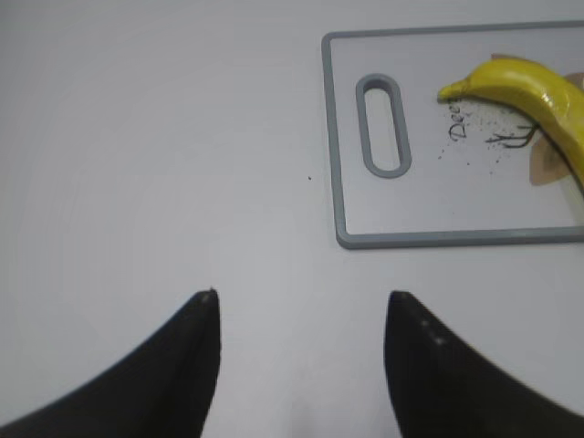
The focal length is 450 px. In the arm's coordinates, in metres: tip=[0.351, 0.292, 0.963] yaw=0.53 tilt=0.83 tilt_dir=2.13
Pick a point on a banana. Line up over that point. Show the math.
Banana: pixel (522, 84)
Where the gripper would land: (304, 395)
Offset right in the image ≈ 0.178 m
Offset up in the image ≈ 0.234 m
Image right, in the arm's axes = (cos(yaw), sin(yaw)) = (cos(0.53), sin(0.53)) = (0.863, 0.506)
Image up, in the arm's axes = (-sin(yaw), cos(yaw)) = (-0.506, 0.863)
Move = offset right * image right + offset up * image up = 0.178 * (0.863, 0.506) + 0.234 * (-0.506, 0.863) = (0.035, 0.292) m
New position = tip + move = (0.351, 0.292) + (0.035, 0.292) = (0.386, 0.584) m
Distance to move = sqrt(0.035^2 + 0.292^2) = 0.294 m
Lined up already (within 0.02 m)? 0.294 >= 0.02, so no
